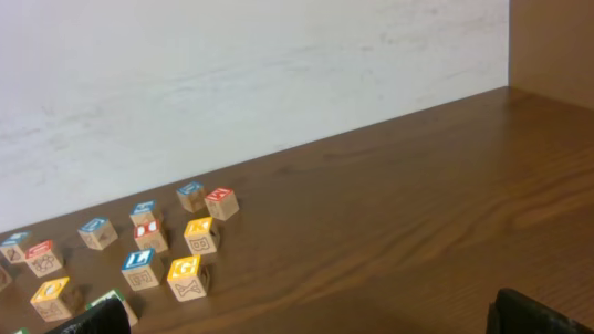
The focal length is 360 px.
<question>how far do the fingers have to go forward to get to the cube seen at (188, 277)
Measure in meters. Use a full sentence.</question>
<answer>To be level with the cube seen at (188, 277), the gripper must still advance 0.207 meters.</answer>
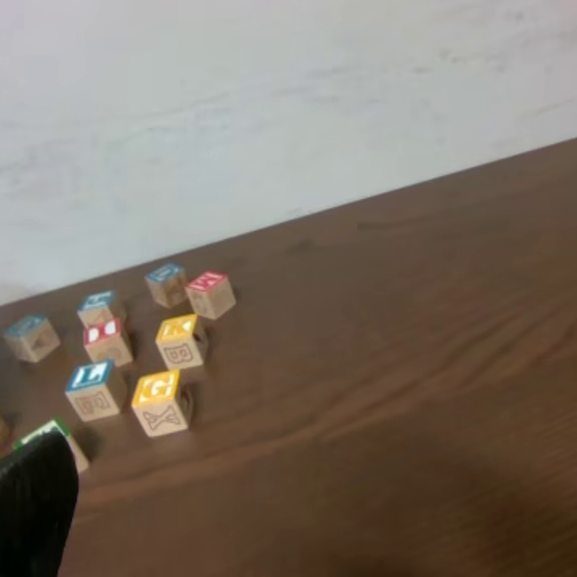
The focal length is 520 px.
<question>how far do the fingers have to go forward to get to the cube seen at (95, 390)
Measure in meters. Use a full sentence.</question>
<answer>To be level with the cube seen at (95, 390), the gripper must still advance 0.232 meters.</answer>
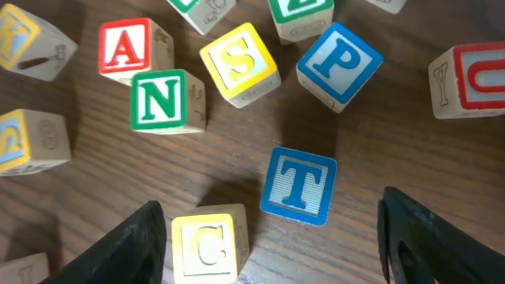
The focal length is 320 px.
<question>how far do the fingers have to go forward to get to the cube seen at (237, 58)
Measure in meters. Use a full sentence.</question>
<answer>To be level with the cube seen at (237, 58), the gripper must still advance 0.079 meters.</answer>
